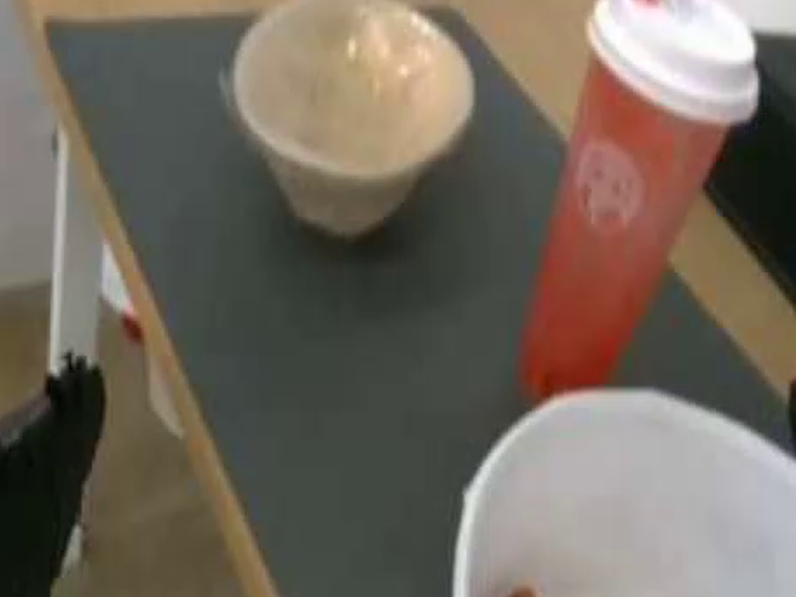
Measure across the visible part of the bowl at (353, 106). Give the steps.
Actual size ≈ 14.9 cm
Endpoints: (263, 16), (422, 176)
Size in the image = √((422 - 263)² + (176 - 16)²) = 226 px
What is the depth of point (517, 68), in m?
0.795
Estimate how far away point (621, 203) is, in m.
0.438
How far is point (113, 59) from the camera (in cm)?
61.1
